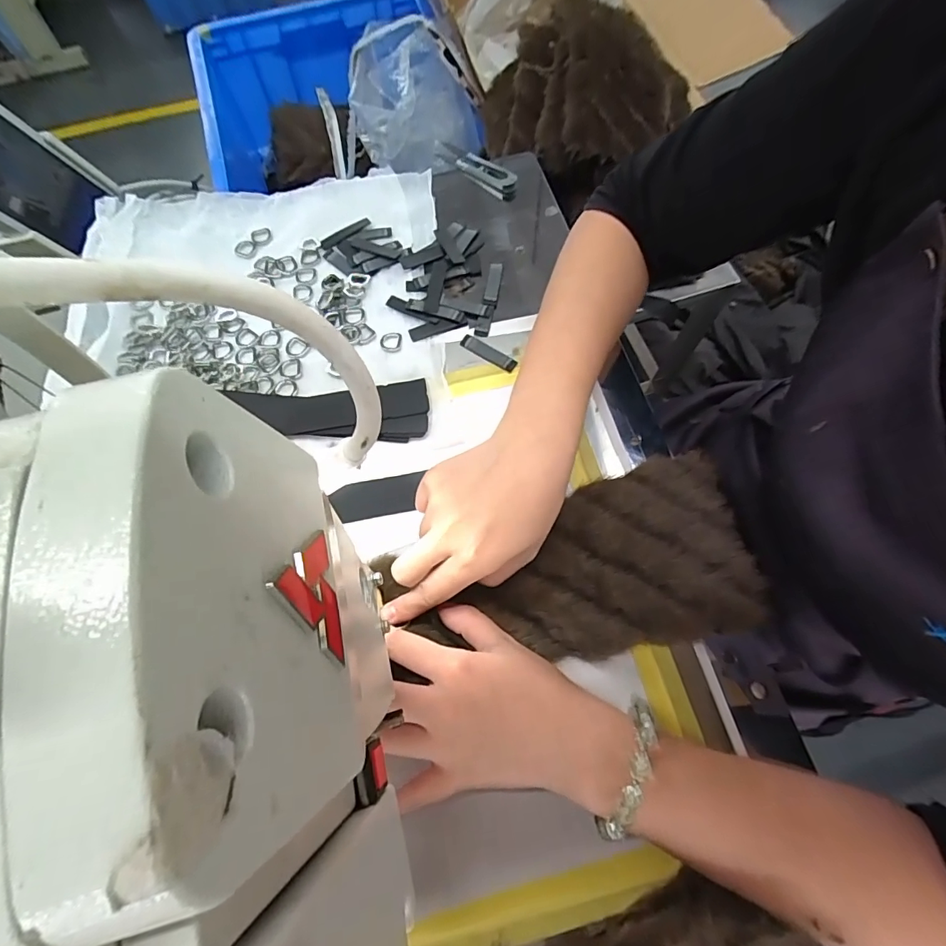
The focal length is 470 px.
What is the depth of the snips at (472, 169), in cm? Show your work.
Opposite edges: (438, 142), (515, 193)
Physical size ≈ 9.2 cm
Apparent size = √((515 - 438)² + (193 - 142)²) = 92 px
Distance = focal length · physical size / apparent size = 470 · 9.2 / 92 = 47.0 cm
